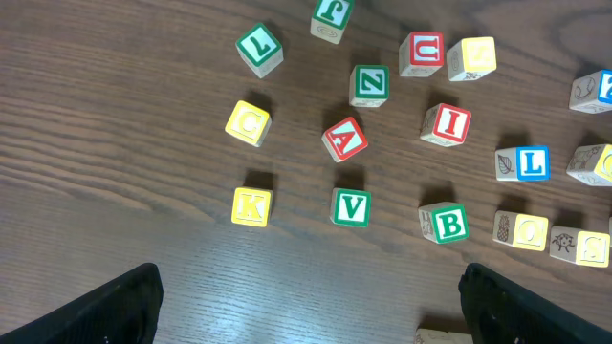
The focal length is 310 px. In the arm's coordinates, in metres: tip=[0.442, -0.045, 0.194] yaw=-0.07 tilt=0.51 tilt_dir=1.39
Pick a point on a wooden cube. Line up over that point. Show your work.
Wooden cube: at (589, 167)
Where the gripper would land: (293, 219)
Offset right in the picture ≈ 0.270 m
Offset up in the picture ≈ 0.050 m
Picture right, in the arm's axes = (cos(yaw), sin(yaw)) = (cos(-0.07), sin(-0.07)) = (0.998, -0.070)
Picture up, in the arm's axes = (-sin(yaw), cos(yaw)) = (0.070, 0.998)
Move = offset right × picture right + offset up × picture up = 0.270 × (0.998, -0.070) + 0.050 × (0.070, 0.998) = (0.273, 0.031) m
Goal = tip + move = (0.442, -0.045) + (0.273, 0.031) = (0.715, -0.014) m
Distance to move = √(0.273² + 0.031²) = 0.275 m
Lined up before moving (within 0.02 m)? 0.275 ≥ 0.02, so no
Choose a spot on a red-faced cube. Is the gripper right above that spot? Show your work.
Red-faced cube: at (345, 141)
Where the gripper would land: (293, 219)
Offset right in the picture ≈ 0.042 m
Offset up in the picture ≈ 0.069 m
Picture right, in the arm's axes = (cos(yaw), sin(yaw)) = (cos(-0.07), sin(-0.07)) = (0.998, -0.070)
Picture up, in the arm's axes = (-sin(yaw), cos(yaw)) = (0.070, 0.998)
Move = offset right × picture right + offset up × picture up = 0.042 × (0.998, -0.070) + 0.069 × (0.070, 0.998) = (0.047, 0.066) m
Goal = tip + move = (0.442, -0.045) + (0.047, 0.066) = (0.489, 0.021) m
Distance to move = √(0.047² + 0.066²) = 0.081 m
Lined up (within 0.02 m)? 0.081 ≥ 0.02, so no
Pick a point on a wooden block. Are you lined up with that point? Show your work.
Wooden block: at (447, 118)
Where the gripper would land: (293, 219)
Offset right in the picture ≈ 0.132 m
Offset up in the picture ≈ 0.091 m
Picture right, in the arm's axes = (cos(yaw), sin(yaw)) = (cos(-0.07), sin(-0.07)) = (0.998, -0.070)
Picture up, in the arm's axes = (-sin(yaw), cos(yaw)) = (0.070, 0.998)
Move = offset right × picture right + offset up × picture up = 0.132 × (0.998, -0.070) + 0.091 × (0.070, 0.998) = (0.138, 0.082) m
Goal = tip + move = (0.442, -0.045) + (0.138, 0.082) = (0.580, 0.037) m
Distance to move = √(0.138² + 0.082²) = 0.161 m
Lined up (within 0.02 m)? 0.161 ≥ 0.02, so no
